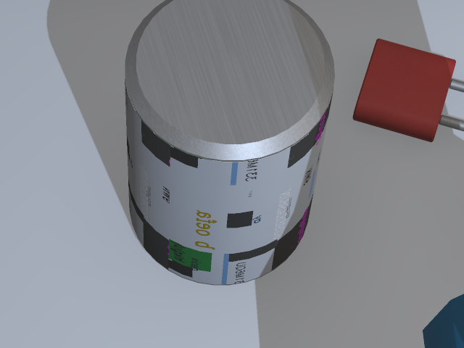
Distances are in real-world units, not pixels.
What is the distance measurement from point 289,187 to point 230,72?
0.050 m

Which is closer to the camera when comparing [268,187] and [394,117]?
[268,187]

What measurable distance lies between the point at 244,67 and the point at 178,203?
58 mm

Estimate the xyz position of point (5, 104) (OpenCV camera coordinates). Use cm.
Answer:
(-9.7, -3.0, 63.9)

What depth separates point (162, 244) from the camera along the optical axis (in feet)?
1.918

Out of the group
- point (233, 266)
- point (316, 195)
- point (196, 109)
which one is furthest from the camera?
point (316, 195)

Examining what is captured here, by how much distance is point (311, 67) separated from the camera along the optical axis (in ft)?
1.720

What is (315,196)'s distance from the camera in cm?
62.4

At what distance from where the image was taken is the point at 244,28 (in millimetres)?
531

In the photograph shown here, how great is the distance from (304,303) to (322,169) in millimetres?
62

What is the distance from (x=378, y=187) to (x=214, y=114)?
0.135 meters

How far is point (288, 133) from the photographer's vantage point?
0.512m

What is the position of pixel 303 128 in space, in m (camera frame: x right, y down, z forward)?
(0.025, -0.016, 0.515)

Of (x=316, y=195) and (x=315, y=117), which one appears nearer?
(x=315, y=117)

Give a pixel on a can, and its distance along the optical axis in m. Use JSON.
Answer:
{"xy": [225, 133], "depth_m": 0.510}

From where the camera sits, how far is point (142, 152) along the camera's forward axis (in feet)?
1.760

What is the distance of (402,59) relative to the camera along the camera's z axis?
64.3 centimetres

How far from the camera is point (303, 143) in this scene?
0.520 metres
